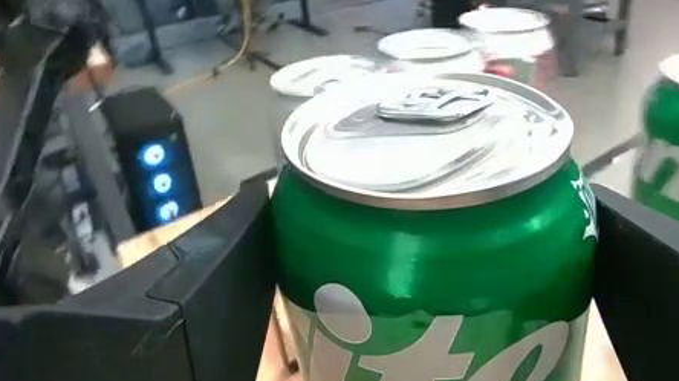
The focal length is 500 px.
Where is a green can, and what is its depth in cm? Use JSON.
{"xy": [435, 204], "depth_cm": 7.2}
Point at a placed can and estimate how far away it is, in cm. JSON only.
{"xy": [298, 80], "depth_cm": 24.2}
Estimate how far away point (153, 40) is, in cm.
377.0
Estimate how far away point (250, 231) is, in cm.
8.1
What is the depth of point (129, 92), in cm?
199.5
